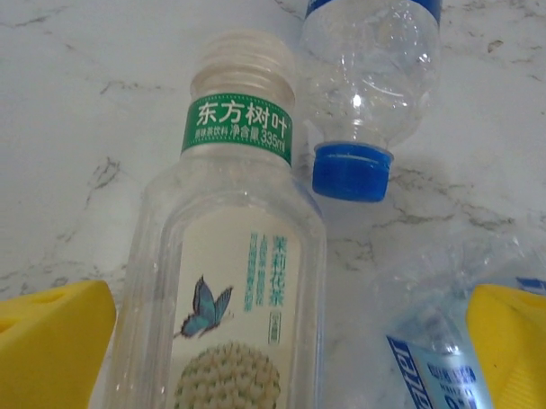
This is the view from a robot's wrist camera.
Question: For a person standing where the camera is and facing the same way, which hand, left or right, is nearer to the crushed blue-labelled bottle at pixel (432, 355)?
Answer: right

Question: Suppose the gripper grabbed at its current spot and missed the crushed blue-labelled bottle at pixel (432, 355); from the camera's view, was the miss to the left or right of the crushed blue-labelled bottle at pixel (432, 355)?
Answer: left

